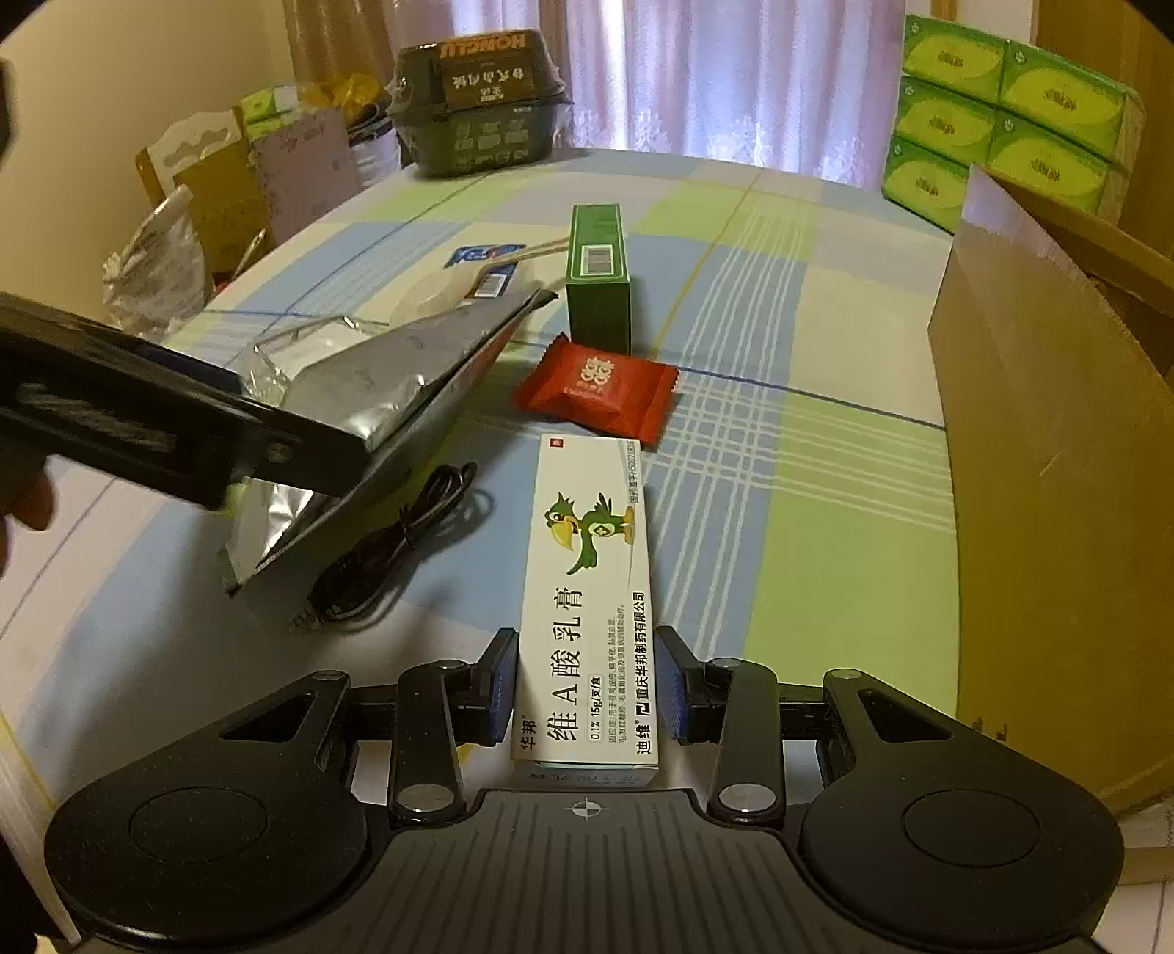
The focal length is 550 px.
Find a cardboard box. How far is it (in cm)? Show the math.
Location: (596, 260)
Edges: (566, 281), (629, 279)
Apparent span = √((629 - 566)² + (281 - 279)²) = 63 px
Real span ≈ 3.0 cm
Distance from the camera = focal length · real span / apparent span = 550 · 3.0 / 63 = 26.2 cm
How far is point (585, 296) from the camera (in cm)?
25.1
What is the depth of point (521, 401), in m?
0.260
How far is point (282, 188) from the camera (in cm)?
92.6
